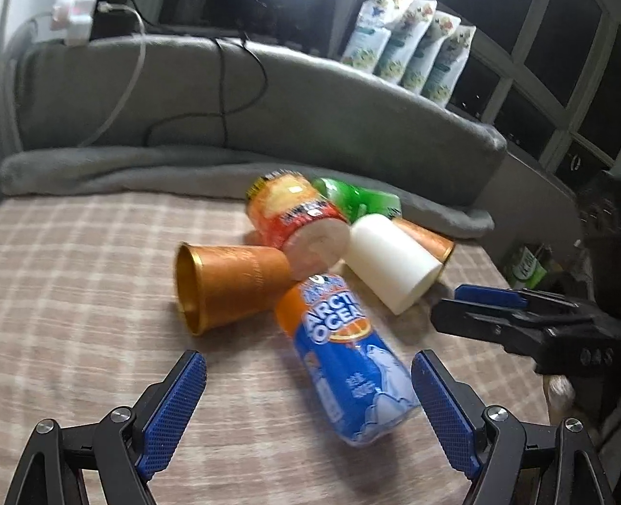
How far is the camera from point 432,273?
0.279 metres

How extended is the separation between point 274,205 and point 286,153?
15.5 cm

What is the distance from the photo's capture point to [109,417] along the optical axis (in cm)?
6.2

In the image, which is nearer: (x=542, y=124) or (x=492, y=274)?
(x=492, y=274)

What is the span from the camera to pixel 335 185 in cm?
35.0

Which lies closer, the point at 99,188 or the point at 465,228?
the point at 99,188

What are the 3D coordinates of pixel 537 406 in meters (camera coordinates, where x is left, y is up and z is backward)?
(-0.288, -0.187, -0.254)

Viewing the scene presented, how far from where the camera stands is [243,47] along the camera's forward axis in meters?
0.292

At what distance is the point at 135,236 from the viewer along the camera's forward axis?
0.276 m

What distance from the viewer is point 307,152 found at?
1.332 feet

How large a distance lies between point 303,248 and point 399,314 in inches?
5.03

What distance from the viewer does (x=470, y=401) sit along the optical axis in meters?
0.074

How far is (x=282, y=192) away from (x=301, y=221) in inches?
1.86

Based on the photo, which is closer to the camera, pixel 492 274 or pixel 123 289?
pixel 123 289

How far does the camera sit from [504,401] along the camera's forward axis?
0.821 feet

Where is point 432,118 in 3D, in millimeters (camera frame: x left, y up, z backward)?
(-187, 210, -399)

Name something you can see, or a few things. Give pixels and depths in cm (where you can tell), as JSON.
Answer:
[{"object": "white cup", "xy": [392, 266], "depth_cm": 27.9}, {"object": "gold cup", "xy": [228, 285], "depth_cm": 20.0}, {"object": "green cup", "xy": [358, 196], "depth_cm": 36.2}, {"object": "grey rolled blanket", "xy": [122, 169], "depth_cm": 31.3}, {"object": "plaid cloth", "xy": [49, 290]}]

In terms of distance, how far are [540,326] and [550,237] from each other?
849mm
